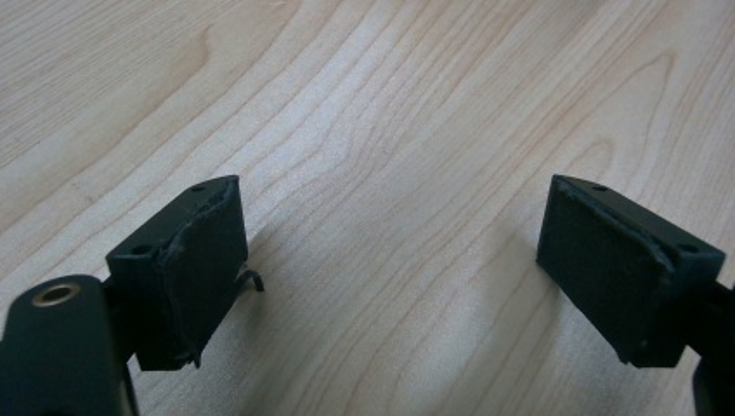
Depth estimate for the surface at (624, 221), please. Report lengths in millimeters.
62 mm
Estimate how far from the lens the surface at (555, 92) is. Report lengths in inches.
4.9 in
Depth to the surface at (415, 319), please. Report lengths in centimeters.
9.4 cm
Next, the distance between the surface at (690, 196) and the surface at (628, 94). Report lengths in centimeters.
3.9 cm
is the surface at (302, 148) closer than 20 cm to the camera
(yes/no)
yes
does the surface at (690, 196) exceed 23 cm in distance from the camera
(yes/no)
no
